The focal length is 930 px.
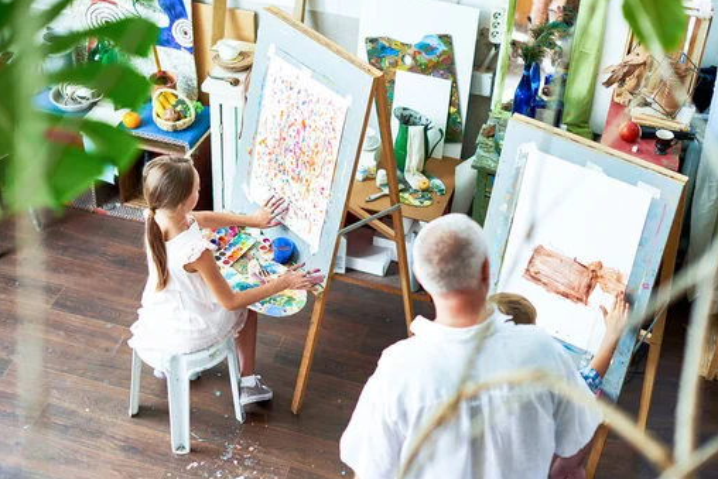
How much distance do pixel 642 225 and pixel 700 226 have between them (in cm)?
102

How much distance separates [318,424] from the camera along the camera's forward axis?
10.4 ft

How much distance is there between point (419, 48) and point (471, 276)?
1956mm

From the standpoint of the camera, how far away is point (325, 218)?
9.31 feet

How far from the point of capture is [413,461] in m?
0.28

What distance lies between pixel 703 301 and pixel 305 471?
9.41 ft

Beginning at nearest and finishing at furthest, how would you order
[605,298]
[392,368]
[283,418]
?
[392,368] → [605,298] → [283,418]

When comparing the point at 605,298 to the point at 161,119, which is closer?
the point at 605,298

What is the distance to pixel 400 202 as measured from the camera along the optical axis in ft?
10.3

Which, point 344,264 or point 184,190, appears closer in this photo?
point 184,190

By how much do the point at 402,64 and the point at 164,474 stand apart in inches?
68.4

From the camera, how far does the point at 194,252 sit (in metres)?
2.57

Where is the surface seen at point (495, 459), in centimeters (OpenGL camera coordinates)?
(27, -44, -183)

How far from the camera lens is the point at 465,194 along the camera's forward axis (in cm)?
356

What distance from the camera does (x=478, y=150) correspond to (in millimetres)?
3280

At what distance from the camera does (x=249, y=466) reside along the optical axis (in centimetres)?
301

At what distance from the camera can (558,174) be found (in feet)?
8.09

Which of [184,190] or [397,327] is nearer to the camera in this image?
[184,190]

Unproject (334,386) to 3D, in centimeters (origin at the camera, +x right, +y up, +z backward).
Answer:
(-9, -52, -331)

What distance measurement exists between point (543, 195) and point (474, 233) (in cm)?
80

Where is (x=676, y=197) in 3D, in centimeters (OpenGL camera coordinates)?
(80, 11, -233)

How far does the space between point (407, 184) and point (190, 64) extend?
1.12 m

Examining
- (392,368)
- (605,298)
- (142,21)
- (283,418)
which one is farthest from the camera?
(283,418)
